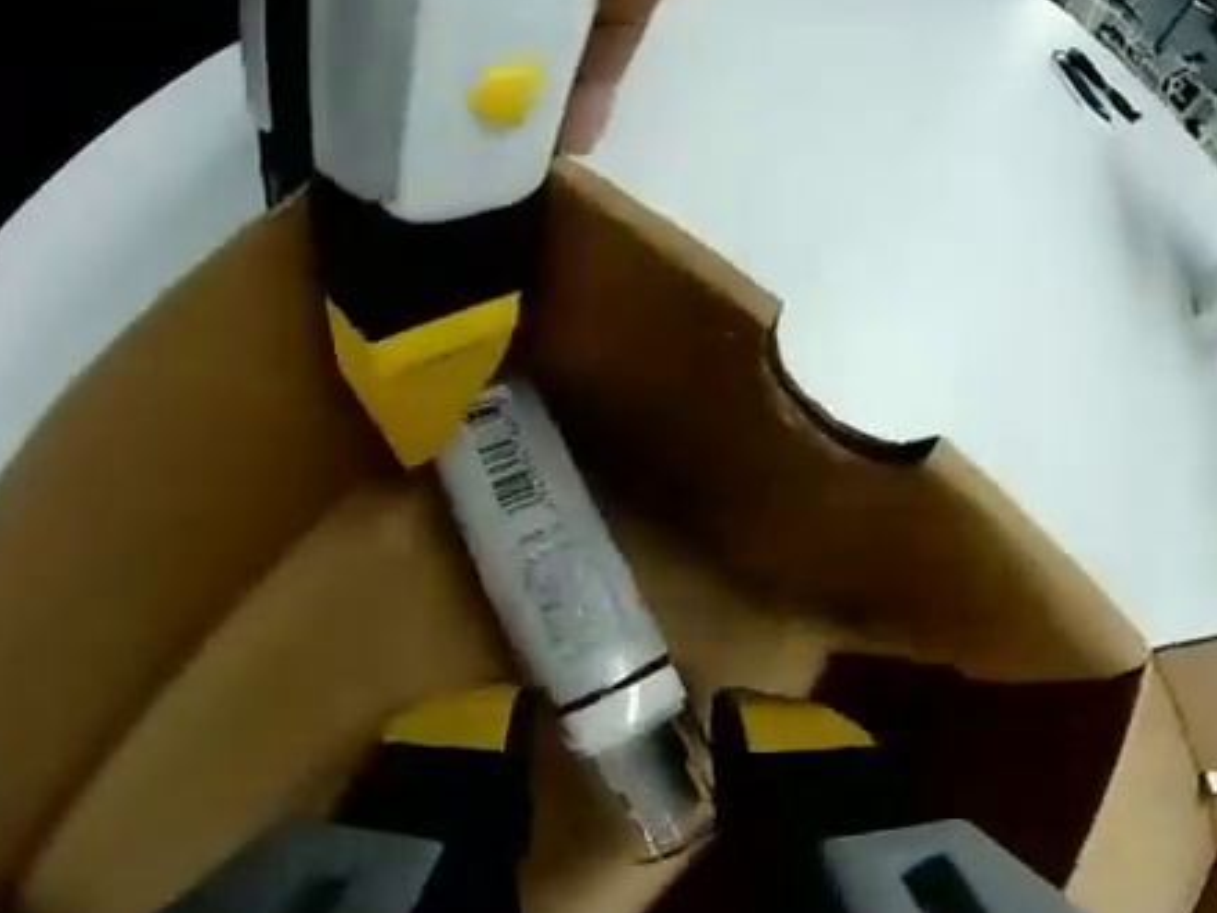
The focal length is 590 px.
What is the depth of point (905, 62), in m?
0.306
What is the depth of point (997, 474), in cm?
18.1
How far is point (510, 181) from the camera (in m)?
0.068
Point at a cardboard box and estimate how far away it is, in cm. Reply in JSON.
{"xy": [178, 621], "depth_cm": 11.4}
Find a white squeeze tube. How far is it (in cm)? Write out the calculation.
Position in the image: (560, 585)
Endpoints: (519, 651), (637, 592)
Span in the image = sqrt((637 - 519)**2 + (651 - 592)**2) = 132 px
True span ~ 2.8 cm
Distance from the camera = focal length * true span / span in the image = 590 * 2.8 / 132 = 12.5 cm
